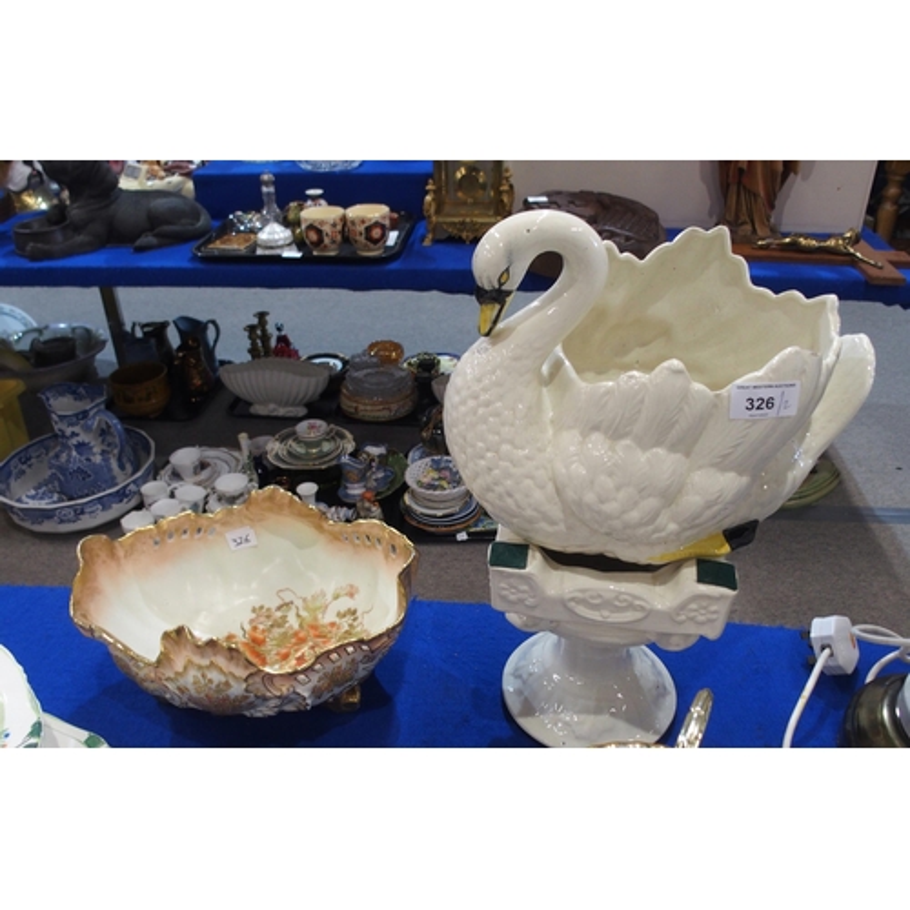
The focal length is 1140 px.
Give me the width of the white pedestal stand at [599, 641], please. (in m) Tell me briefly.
The white pedestal stand at [599, 641] is roughly 0.167 m across.
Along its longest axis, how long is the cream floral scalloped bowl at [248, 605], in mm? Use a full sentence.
The actual length of the cream floral scalloped bowl at [248, 605] is close to 284 mm.
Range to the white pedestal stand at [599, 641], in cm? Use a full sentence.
The white pedestal stand at [599, 641] appears at a camera distance of 83.5 cm.
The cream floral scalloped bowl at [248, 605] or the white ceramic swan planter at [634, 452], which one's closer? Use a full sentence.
Comparing the white ceramic swan planter at [634, 452] and the cream floral scalloped bowl at [248, 605], the smaller distance from the camera belongs to the white ceramic swan planter.
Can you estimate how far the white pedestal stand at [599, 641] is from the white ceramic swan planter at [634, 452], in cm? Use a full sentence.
The direct distance between the white ceramic swan planter at [634, 452] and the white pedestal stand at [599, 641] works out to 17.3 cm.
